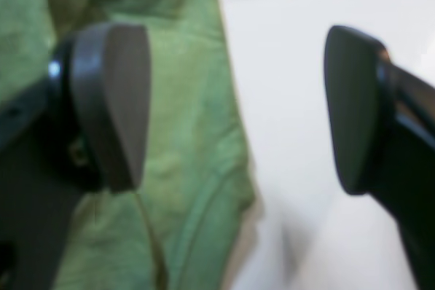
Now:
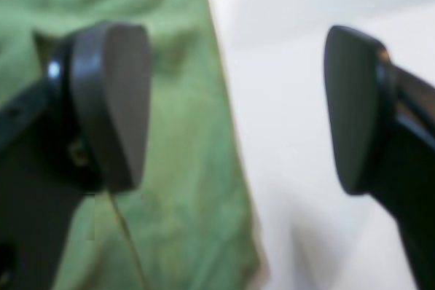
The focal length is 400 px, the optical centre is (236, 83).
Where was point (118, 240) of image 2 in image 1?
hidden
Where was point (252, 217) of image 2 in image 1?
[247, 154]
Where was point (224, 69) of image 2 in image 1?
[220, 16]
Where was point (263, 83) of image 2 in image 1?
[258, 32]
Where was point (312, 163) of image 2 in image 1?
[304, 109]
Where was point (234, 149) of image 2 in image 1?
[230, 93]
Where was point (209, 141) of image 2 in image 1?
[206, 84]
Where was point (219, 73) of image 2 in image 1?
[216, 20]
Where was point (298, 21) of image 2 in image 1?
out of view
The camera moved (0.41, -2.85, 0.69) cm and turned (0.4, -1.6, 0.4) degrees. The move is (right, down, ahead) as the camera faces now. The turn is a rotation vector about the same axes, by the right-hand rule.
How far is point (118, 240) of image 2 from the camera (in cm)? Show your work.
In image 1: hidden, so can't triangulate
Depth by eye ≈ 19.0 cm
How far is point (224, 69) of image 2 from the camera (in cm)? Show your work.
In image 1: (220, 16)
Lens distortion: small
Corrected for the turn = (220, 16) rotated by (-0.4, 1.6, -0.4) degrees = (231, 19)
Shift in y = 19 − 69 = -50 px
Pixels from centre = 19 − 83 = -64 px
Depth = (focal length × move down − pixels from centre × move ahead) / shift = (400 × (-2.85) − (-64) × 0.69) / (-50) = (-1140 − (-44.16)) / (-50) = -1095.84 / (-50) = 21.9 cm
